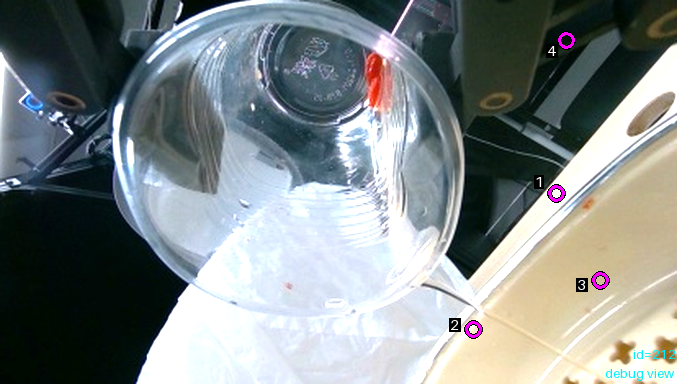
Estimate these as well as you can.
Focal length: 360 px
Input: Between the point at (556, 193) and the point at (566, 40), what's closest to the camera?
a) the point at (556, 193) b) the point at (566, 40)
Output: b
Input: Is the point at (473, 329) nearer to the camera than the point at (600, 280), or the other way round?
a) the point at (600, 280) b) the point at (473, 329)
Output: a
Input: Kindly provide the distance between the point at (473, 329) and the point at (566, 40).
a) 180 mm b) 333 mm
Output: a
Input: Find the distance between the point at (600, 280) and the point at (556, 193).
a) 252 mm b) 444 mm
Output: a
